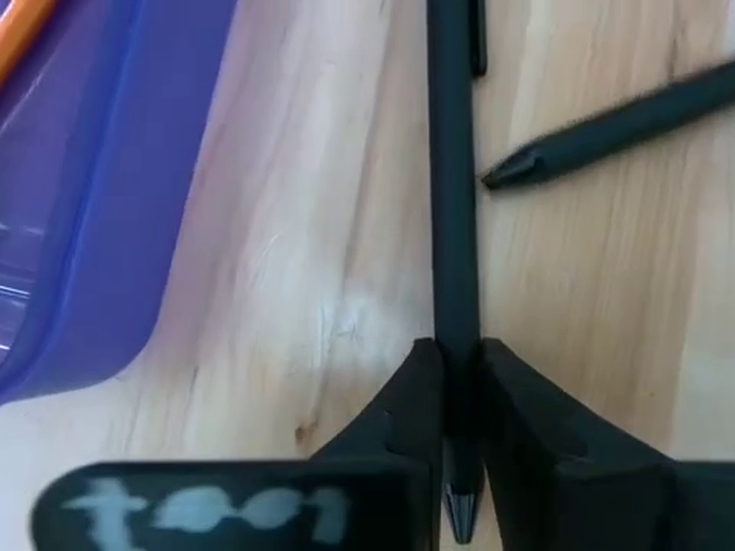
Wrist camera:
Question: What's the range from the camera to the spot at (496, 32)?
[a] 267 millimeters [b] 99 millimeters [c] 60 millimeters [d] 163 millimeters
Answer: b

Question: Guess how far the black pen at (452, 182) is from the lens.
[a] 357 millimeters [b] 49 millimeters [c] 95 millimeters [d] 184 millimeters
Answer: c

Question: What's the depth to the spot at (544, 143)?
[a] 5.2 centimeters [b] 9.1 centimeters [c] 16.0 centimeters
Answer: b

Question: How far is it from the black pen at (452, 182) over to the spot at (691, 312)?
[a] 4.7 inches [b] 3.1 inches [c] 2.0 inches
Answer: c

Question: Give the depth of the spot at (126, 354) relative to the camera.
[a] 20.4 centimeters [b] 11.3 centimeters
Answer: b

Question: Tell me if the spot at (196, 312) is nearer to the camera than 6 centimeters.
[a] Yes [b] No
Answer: b

